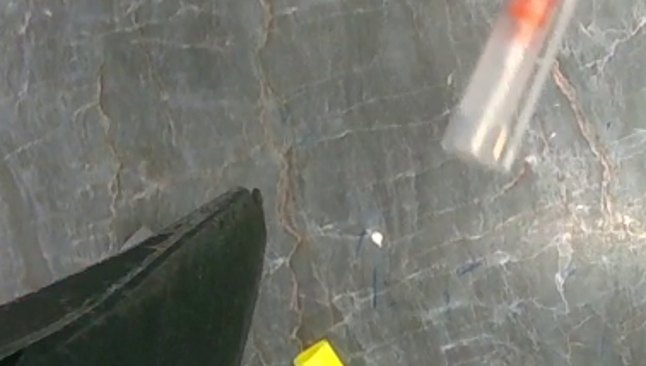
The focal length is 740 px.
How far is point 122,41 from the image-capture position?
0.25 metres

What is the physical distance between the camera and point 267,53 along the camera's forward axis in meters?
0.25

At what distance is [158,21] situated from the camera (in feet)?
0.82

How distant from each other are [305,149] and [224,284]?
0.401 ft

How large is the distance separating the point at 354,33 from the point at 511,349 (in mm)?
121

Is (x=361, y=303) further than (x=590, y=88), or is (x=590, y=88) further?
(x=361, y=303)

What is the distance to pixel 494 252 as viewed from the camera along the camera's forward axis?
25.0 centimetres

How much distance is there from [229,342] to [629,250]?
0.16m

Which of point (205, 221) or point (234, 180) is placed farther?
point (234, 180)

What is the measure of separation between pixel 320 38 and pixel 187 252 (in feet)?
0.46

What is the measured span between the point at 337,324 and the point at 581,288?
0.278ft

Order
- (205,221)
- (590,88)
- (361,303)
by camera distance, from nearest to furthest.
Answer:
1. (205,221)
2. (590,88)
3. (361,303)

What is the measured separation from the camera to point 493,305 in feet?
0.83

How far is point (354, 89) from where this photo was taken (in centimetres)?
24.6

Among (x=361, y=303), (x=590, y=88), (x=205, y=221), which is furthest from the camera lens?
(x=361, y=303)

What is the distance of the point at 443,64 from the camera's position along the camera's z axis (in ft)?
0.79

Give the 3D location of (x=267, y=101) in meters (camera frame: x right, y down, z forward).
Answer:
(-0.017, -0.027, 0.250)

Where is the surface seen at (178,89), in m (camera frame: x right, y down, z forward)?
(-0.045, -0.031, 0.252)

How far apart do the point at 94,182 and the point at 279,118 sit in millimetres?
62

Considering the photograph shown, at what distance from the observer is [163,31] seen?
9.81 inches

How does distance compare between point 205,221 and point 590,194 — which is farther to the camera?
point 590,194

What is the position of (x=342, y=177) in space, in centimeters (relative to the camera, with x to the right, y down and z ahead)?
(0.7, -0.2, 25.1)

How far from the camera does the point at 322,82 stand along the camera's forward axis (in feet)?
0.81
